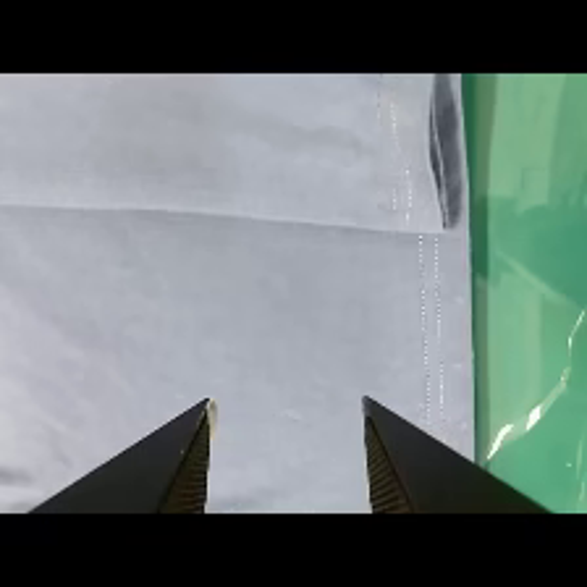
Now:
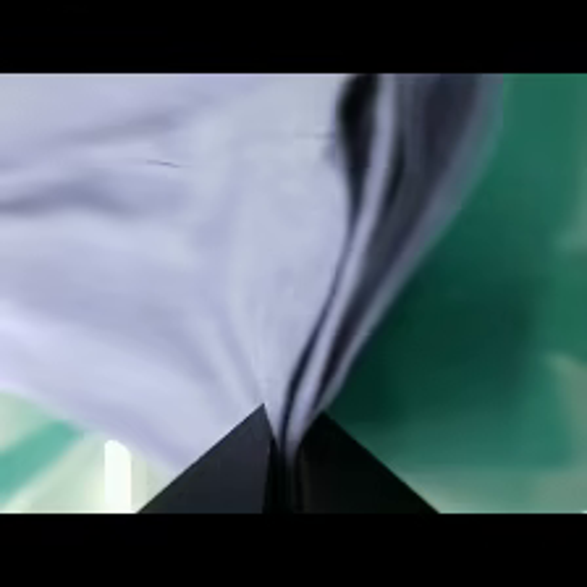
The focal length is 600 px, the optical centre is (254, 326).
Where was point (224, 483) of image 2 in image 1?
on the gripper
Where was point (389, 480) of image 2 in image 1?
on the gripper
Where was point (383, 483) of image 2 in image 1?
on the gripper
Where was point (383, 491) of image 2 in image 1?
on the gripper
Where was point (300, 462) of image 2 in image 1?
on the gripper
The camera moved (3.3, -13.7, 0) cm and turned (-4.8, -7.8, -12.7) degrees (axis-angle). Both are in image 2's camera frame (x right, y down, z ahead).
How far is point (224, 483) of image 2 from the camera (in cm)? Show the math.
Match in image 1: it moves with the camera, so can't triangulate
Depth ≈ 11.5 cm
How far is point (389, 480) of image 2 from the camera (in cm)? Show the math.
Match in image 1: it moves with the camera, so can't triangulate
Depth ≈ 11.4 cm
